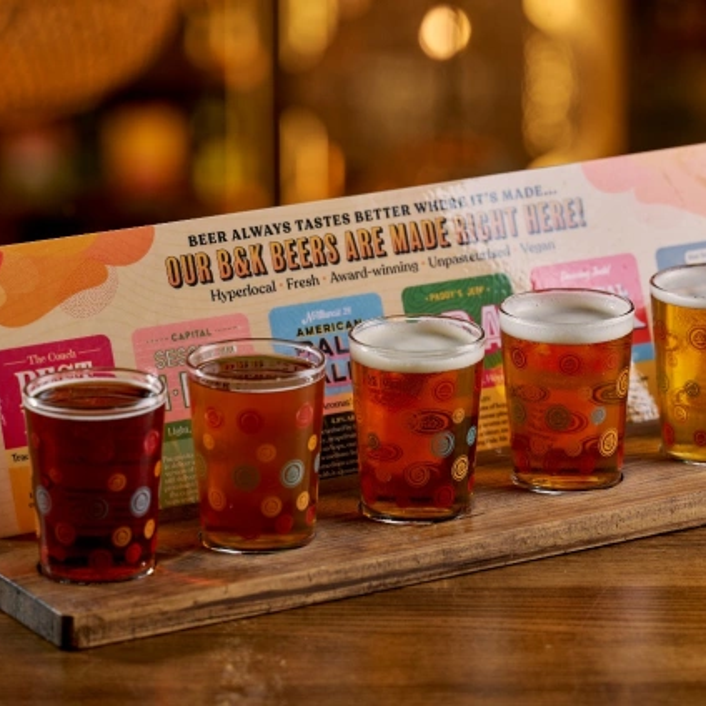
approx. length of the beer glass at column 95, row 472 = 8.6 cm
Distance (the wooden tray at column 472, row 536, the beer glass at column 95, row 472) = 16.9 cm
